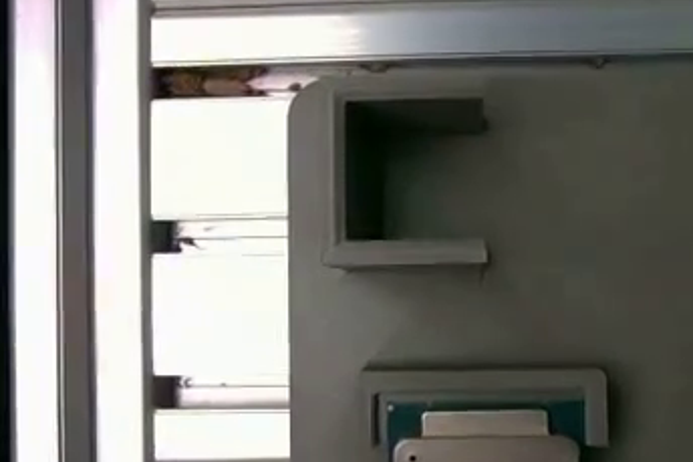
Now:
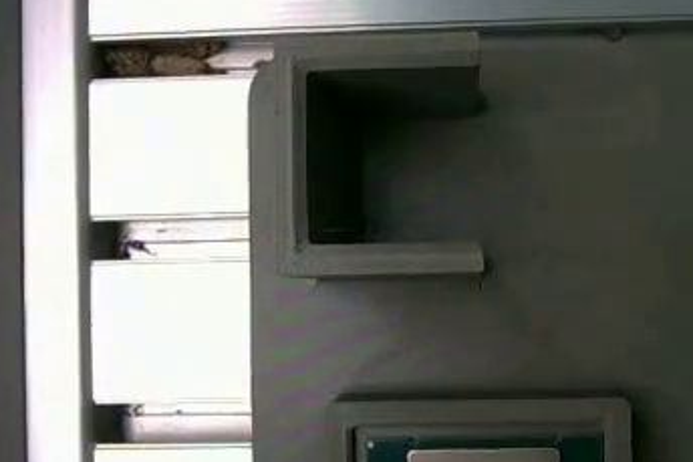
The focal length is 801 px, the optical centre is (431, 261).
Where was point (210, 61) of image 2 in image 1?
[251, 83]
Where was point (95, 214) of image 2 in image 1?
[155, 215]
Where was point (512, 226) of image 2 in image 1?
[510, 227]
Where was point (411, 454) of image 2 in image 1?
[425, 416]
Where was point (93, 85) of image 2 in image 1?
[154, 105]
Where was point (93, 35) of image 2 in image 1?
[154, 61]
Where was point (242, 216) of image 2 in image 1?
[281, 217]
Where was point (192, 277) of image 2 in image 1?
[238, 268]
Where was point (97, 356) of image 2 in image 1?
[157, 335]
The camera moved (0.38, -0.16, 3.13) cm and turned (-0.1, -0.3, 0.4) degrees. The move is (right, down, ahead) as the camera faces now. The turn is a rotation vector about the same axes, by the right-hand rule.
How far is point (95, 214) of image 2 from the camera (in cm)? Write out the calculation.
Same point in image 1: (155, 215)
Lens distortion: small
Corrected for the turn = (155, 215) rotated by (0.1, 0.3, -0.4) degrees = (159, 216)
Parallax in x = 159 - 95 = 64 px
Pixels from centre = 159 - 431 = -272 px
Depth = (focal length * move right - pixels from centre * move ahead) / parallax = (801 * 0.38 - (-272) * 3.13) / 64 = (304.38 - (-851.36)) / 64 = 1155.74 / 64 = 18.1 cm
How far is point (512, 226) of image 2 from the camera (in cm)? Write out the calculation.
Same point in image 1: (510, 227)
Lens distortion: small
Corrected for the turn = (510, 227) rotated by (0.1, 0.3, -0.4) degrees = (514, 225)
Parallax in x = 514 - 512 = 2 px, too small to triangulate
Depth: about 16.4 cm
